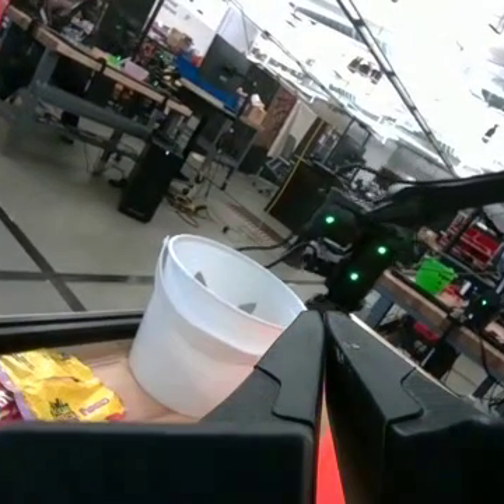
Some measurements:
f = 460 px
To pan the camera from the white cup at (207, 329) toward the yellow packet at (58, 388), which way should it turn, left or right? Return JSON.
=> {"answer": "left"}
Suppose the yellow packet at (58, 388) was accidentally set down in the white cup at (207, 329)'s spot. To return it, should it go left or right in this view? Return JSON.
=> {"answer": "left"}
